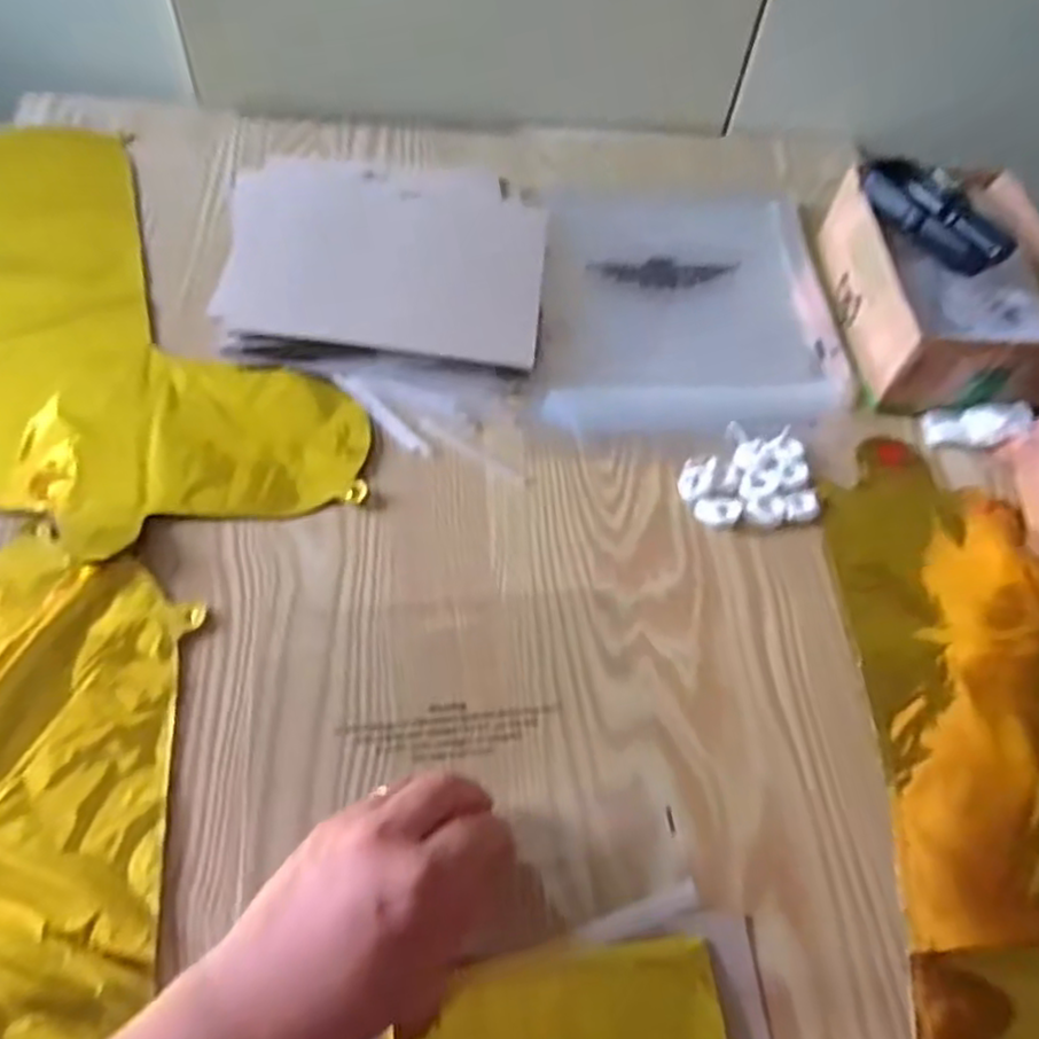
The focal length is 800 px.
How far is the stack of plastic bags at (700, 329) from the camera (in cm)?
58.1
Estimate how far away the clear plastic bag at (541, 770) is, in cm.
39.4
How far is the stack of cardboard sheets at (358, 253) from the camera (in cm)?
55.6
